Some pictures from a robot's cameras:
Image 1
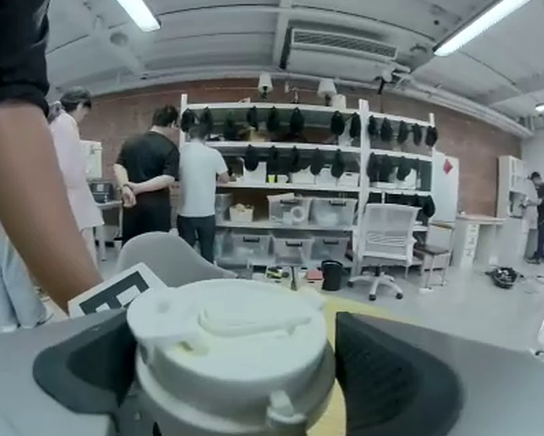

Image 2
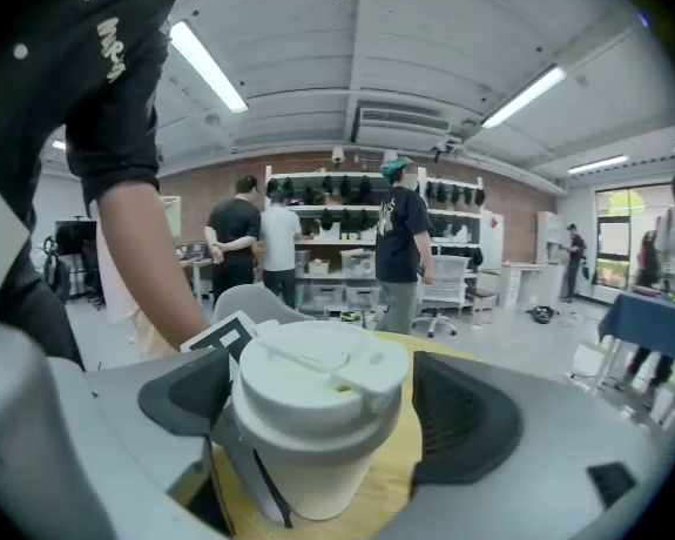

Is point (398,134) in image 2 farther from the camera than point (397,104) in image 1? No
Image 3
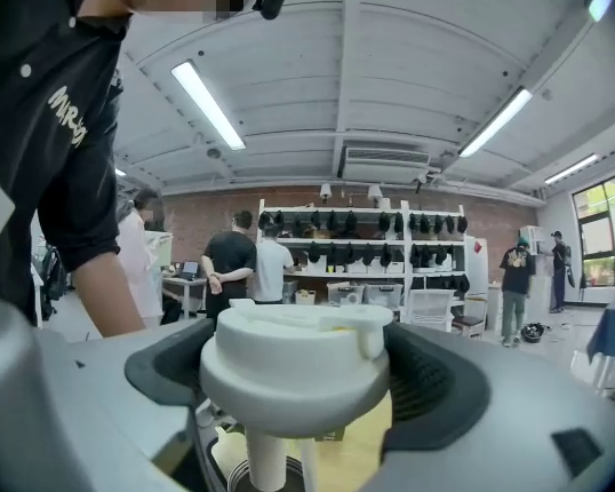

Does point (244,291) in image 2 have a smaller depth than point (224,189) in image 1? Yes
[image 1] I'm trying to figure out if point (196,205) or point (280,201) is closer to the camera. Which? Point (196,205)
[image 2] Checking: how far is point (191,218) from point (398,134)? 3.90 m
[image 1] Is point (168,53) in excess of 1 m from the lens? Yes
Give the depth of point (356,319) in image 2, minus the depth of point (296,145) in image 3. -0.37 m
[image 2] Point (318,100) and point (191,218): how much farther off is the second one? 0.91 m
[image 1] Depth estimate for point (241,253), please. 2.32 m
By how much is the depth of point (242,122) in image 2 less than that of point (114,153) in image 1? 0.56 m
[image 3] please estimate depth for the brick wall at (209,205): 3.25 m
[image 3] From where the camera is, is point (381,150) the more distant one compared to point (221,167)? No
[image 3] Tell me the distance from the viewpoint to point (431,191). 2.87 m
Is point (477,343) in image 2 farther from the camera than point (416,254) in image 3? No
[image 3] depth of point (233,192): 3.23 m
